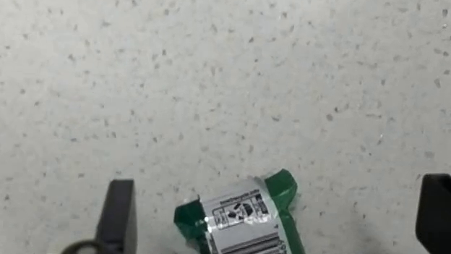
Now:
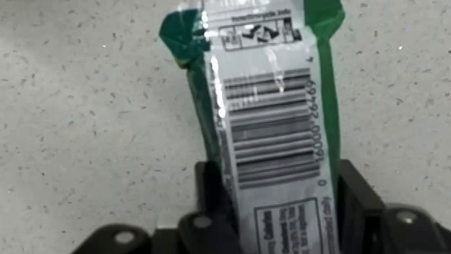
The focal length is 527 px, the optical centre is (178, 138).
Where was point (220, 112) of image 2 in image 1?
moved
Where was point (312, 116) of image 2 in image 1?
moved
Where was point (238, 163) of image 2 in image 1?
moved
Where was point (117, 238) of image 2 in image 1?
on the gripper
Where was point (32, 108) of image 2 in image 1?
out of view
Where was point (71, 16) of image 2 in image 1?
out of view
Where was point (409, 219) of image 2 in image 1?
on the gripper
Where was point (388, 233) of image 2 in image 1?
on the gripper
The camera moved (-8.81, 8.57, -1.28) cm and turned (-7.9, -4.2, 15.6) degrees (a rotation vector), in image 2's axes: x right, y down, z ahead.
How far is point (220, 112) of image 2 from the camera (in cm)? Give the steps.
In image 1: it moved, so can't triangulate
Depth by eye: about 14.8 cm
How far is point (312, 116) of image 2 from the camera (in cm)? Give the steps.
In image 1: it moved, so can't triangulate
Depth by eye: about 14.9 cm
